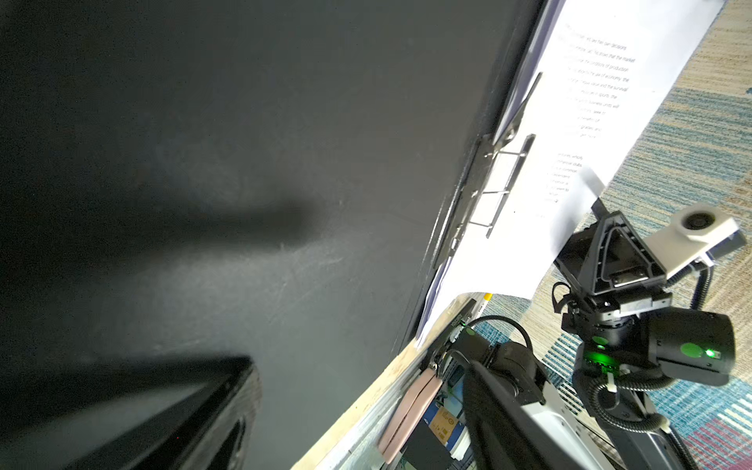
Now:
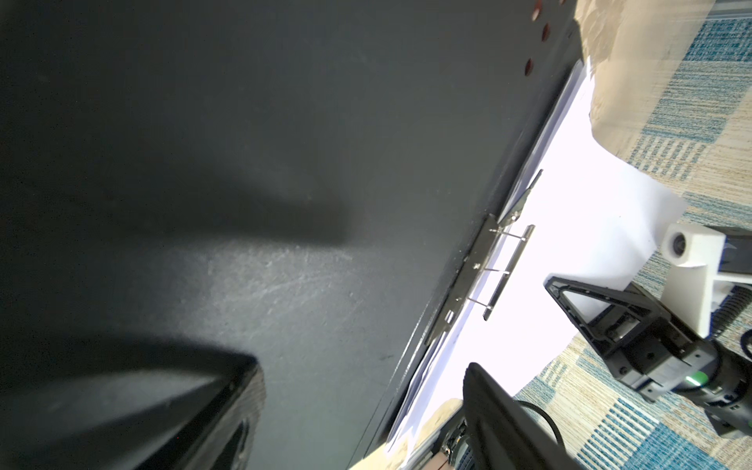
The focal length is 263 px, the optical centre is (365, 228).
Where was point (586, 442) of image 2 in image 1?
[557, 340]
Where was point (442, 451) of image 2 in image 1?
[430, 367]
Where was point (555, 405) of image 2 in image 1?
[530, 313]
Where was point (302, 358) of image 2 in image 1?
[182, 291]
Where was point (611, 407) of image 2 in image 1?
hidden
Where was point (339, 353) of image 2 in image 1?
[260, 281]
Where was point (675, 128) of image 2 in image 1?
hidden
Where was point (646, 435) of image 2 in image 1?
hidden
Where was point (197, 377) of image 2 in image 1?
moved
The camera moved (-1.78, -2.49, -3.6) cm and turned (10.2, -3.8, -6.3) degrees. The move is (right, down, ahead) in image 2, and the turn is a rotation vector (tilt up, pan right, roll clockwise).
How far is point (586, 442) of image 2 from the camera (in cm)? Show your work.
Same point in image 1: (557, 340)
Lens distortion: small, but non-square pixels can throw off triangulation
Estimated depth ≈ 60.7 cm
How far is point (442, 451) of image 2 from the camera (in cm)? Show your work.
Same point in image 1: (430, 367)
Lens distortion: small, but non-square pixels can throw off triangulation
Estimated depth ≈ 41.5 cm
